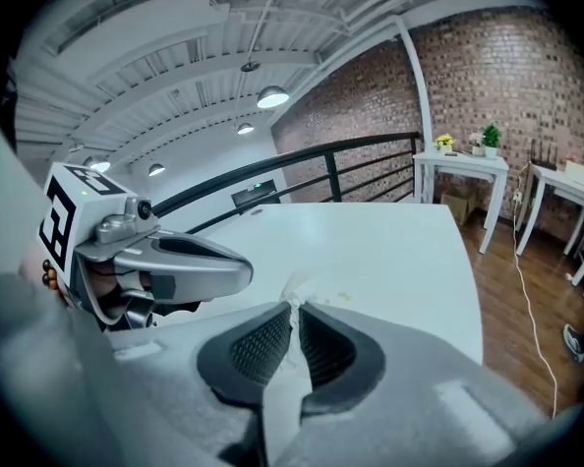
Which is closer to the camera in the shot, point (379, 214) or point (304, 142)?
point (379, 214)

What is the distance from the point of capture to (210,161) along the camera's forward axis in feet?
14.748

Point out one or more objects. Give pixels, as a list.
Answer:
- tissue (297, 291)

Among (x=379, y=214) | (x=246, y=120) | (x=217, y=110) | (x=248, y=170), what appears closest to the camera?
(x=379, y=214)

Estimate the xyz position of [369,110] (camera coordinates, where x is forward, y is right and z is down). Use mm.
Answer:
(1764, 1200, -1919)

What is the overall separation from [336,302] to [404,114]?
248.9 centimetres

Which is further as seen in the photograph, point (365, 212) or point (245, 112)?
point (245, 112)

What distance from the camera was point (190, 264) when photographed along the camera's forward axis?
0.325 ft

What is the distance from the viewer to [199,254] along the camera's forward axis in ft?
0.458

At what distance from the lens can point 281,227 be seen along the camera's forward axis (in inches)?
18.49

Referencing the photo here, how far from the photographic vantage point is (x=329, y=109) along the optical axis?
2379 millimetres

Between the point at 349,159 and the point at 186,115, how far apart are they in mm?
4145

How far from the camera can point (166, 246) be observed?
0.430 ft

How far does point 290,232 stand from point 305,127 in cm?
393.8

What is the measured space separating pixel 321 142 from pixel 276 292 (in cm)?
364.0

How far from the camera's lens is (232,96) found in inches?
111.88

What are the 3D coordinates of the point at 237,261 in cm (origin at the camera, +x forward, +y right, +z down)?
(13.0, -4.9, 2.5)

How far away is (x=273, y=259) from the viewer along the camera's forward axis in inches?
13.49
